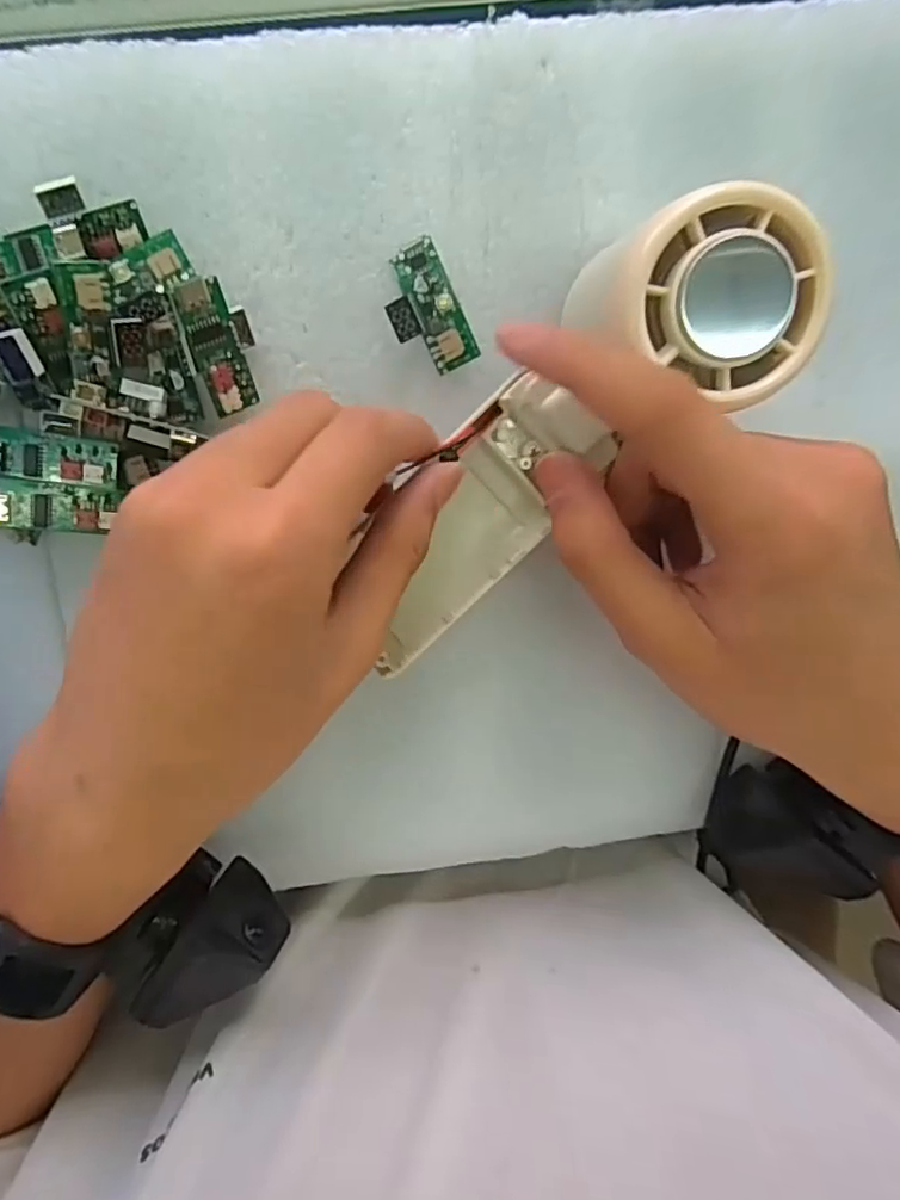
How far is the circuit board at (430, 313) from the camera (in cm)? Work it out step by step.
Edges: (406, 246), (459, 367)
Actual size ≈ 4.1 cm
Size in pixels = √((459 - 406)² + (367 - 246)²) = 132 px
Focal length ≈ 700 px
Distance = focal length × actual size / size in pixels = 700 × 4.1 / 132 = 21.7 cm
